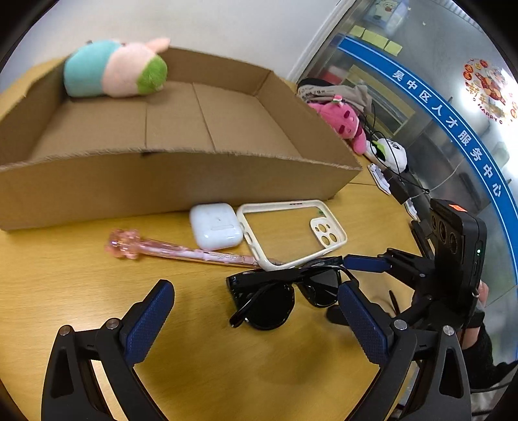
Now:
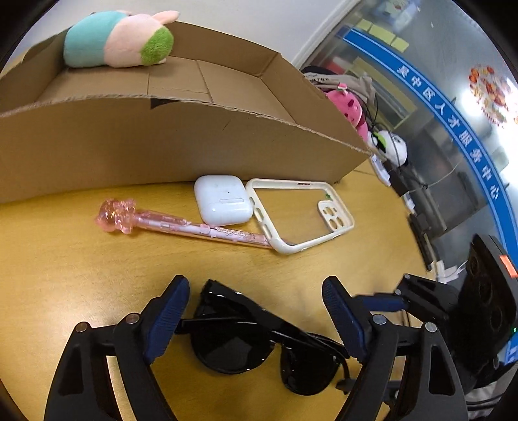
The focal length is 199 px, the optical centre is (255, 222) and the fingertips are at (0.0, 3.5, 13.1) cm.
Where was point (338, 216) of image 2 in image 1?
[331, 232]
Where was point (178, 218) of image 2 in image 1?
[175, 245]
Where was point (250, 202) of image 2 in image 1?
[240, 227]
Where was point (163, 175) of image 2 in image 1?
[161, 206]
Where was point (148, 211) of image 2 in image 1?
[149, 239]
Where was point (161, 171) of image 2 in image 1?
[159, 203]
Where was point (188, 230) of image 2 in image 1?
[185, 254]
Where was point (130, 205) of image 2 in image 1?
[134, 234]
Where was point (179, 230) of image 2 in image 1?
[176, 255]
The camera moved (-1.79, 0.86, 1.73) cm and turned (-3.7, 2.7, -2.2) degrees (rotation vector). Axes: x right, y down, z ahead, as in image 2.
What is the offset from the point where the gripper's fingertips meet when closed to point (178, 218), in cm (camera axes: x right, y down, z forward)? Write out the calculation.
In image 1: (175, 245)
Lens distortion: too large to triangulate
Depth ≈ 12.9 cm
Right of the camera ≈ -5.3 cm
Down from the camera ≈ -0.3 cm
From the fingertips = (right, down, depth) - fingertips = (-5.3, -0.3, 12.9) - (0.0, 3.5, 13.1) = (-5.3, -3.8, -0.2) cm
Between the fingers? no
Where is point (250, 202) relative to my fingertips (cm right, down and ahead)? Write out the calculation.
In image 1: (240, 227)
Lens distortion: small
Without the rotation = (240, 227) rotated by (3.7, -2.7, 2.2) degrees = (231, 213)
Shift in x = 231 - 250 = -19 px
Pixels from centre = 231 - 255 = -24 px
Depth = (focal length × move right - pixels from centre × move ahead) / shift = (199 × (-1.79) - (-24) × 1.73) / (-19) = (-356.21 - (-41.52)) / (-19) = -314.69 / (-19) = 16.6 cm
Right of the camera = (x - centre x) × depth / focal length = (250 - 255) × 16.6 / 199 = -0.4 cm
Down from the camera = (y - centre y) × depth / focal length = (202 - 222) × 16.6 / 199 = -1.7 cm
From the fingertips = (right, down, depth) - fingertips = (-0.4, -1.7, 16.6) - (0.0, 3.5, 13.1) = (-0.4, -5.2, 3.5) cm
Between the fingers? no
